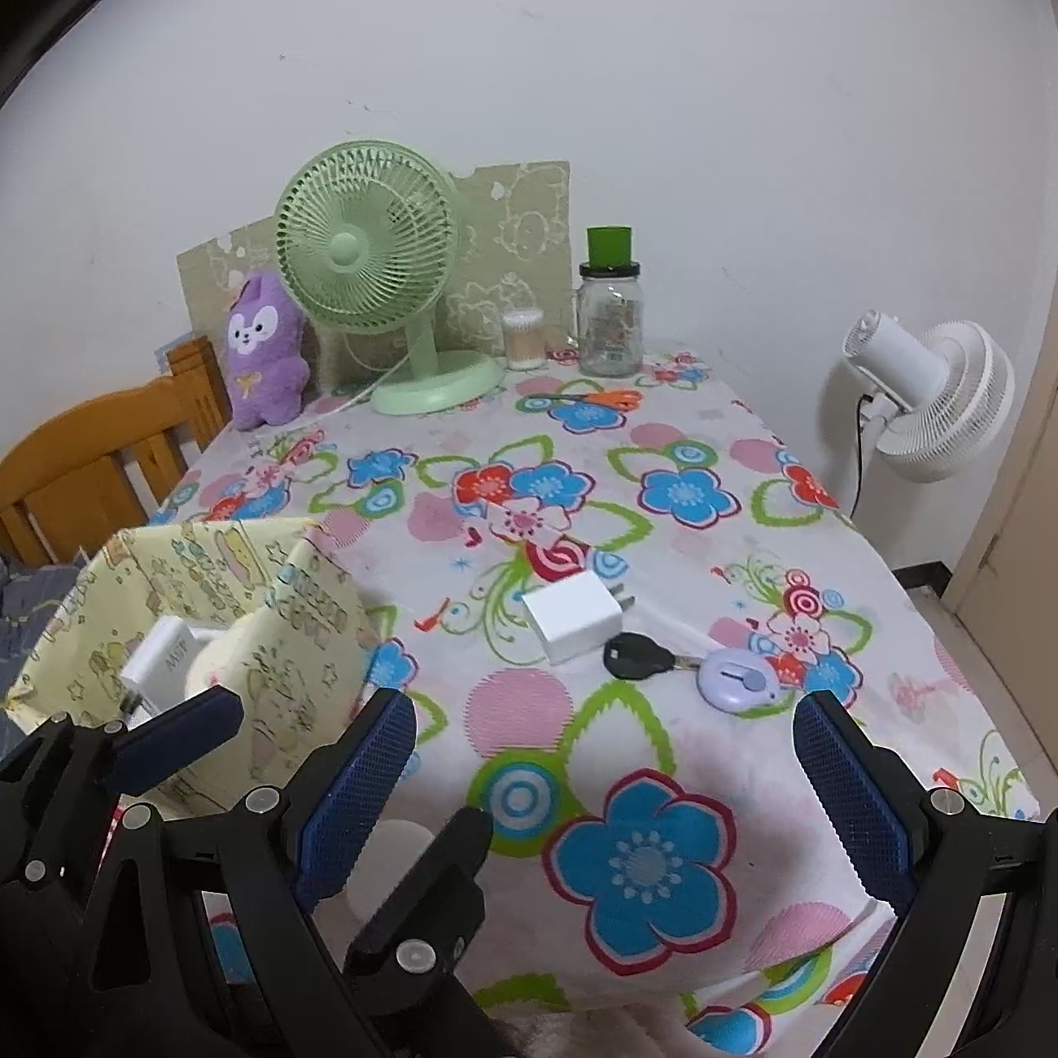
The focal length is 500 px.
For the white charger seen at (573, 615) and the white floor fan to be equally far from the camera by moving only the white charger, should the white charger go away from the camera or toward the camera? Away from the camera.
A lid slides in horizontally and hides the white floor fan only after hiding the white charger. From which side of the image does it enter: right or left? Left.
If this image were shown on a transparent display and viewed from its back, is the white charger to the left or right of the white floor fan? Right.
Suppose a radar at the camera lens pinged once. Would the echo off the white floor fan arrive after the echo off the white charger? Yes.
